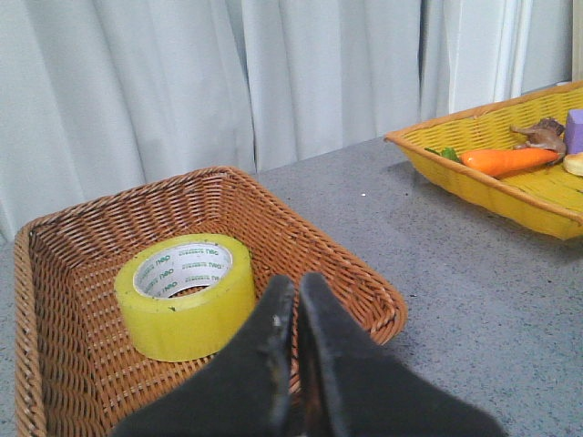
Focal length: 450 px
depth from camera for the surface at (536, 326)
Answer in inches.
~14.5 in
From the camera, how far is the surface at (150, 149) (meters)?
~0.618 m
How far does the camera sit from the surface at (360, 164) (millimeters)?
~693 mm
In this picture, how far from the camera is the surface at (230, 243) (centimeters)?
~40.3 cm
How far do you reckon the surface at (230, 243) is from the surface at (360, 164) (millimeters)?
~345 mm
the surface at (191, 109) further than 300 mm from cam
yes
